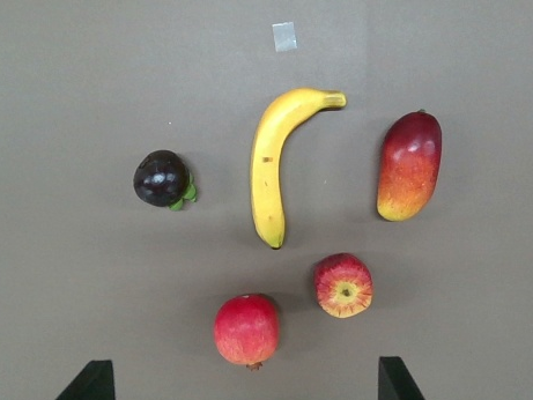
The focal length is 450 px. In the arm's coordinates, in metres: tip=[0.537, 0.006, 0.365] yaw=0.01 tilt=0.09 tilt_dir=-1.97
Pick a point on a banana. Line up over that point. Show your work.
Banana: pixel (298, 104)
Going straight down, the gripper lands at: (279, 202)
Gap right in the image ≈ 0.023 m
Gap up in the image ≈ 0.107 m
Image right, in the arm's axes = (cos(yaw), sin(yaw)) = (cos(0.01), sin(0.01)) = (1.000, 0.010)
Image up, in the arm's axes = (-sin(yaw), cos(yaw)) = (-0.010, 1.000)
Move = gap right * image right + gap up * image up = 0.023 * (1.000, 0.010) + 0.107 * (-0.010, 1.000) = (0.022, 0.107) m
Target = tip + move = (0.537, 0.006) + (0.022, 0.107) = (0.559, 0.113) m
Length of the move = sqrt(0.022^2 + 0.107^2) = 0.109 m
Lined up before moving (within 0.02 m)? 0.109 >= 0.02, so no
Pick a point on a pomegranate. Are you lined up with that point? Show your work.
Pomegranate: pixel (246, 321)
Going straight down, the gripper lands at: (279, 202)
Gap right in the image ≈ -0.037 m
Gap up in the image ≈ -0.126 m
Image right, in the arm's axes = (cos(yaw), sin(yaw)) = (cos(0.01), sin(0.01)) = (1.000, 0.010)
Image up, in the arm's axes = (-sin(yaw), cos(yaw)) = (-0.010, 1.000)
Move = gap right * image right + gap up * image up = -0.037 * (1.000, 0.010) + (-0.126) * (-0.010, 1.000) = (-0.036, -0.126) m
Target = tip + move = (0.537, 0.006) + (-0.036, -0.126) = (0.501, -0.120) m
Length of the move = sqrt((-0.036)^2 + (-0.126)^2) = 0.131 m
Lined up (within 0.02 m)? 0.131 >= 0.02, so no
